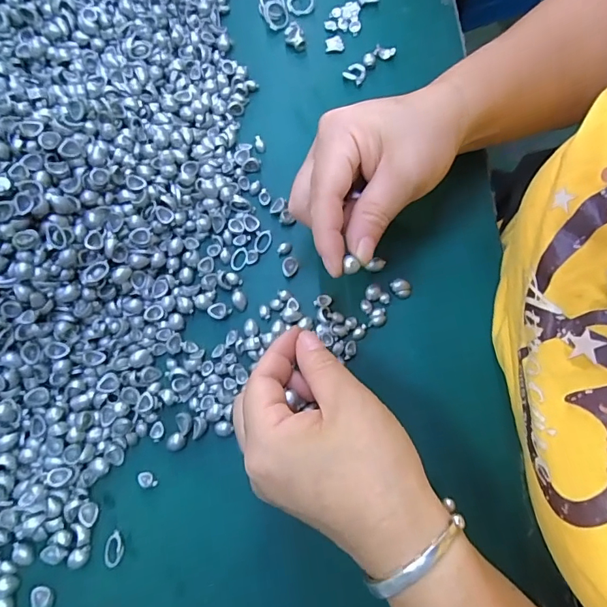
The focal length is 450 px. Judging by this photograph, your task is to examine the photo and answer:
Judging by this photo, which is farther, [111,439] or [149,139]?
[149,139]

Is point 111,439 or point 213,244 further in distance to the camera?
point 213,244

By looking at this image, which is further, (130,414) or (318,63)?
(318,63)

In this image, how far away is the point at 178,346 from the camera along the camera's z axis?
28.5 cm

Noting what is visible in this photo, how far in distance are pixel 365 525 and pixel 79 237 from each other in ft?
0.741

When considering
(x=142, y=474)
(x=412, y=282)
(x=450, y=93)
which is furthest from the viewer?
(x=412, y=282)

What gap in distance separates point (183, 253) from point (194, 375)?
0.266ft

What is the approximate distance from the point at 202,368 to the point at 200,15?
26.6 cm

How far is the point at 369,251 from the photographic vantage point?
237mm

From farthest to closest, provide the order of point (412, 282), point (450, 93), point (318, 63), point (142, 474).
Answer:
point (318, 63), point (412, 282), point (142, 474), point (450, 93)

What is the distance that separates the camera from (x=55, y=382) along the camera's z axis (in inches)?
10.65

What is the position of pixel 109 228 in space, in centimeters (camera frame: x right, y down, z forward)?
(-12.1, -4.7, 28.5)

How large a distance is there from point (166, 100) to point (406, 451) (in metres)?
0.272

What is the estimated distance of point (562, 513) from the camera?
18.2 centimetres

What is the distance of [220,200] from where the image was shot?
307mm

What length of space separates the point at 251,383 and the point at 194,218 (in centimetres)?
13.9

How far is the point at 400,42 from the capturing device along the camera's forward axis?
1.119 ft

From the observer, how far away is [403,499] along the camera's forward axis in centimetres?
18.3

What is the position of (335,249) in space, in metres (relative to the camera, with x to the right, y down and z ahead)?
(0.017, -0.028, 0.232)

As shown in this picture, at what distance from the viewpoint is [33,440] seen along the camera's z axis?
26.7 centimetres

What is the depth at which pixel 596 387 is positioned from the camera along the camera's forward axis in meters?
0.184

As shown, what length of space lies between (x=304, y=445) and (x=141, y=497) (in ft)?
0.431

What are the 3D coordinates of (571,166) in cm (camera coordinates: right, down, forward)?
(12.9, -6.6, 21.0)
